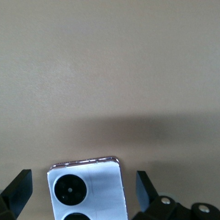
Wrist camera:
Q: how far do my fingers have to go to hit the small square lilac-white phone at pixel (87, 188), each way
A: It's 1 millimeter to the right, 18 millimeters down and 9 millimeters forward.
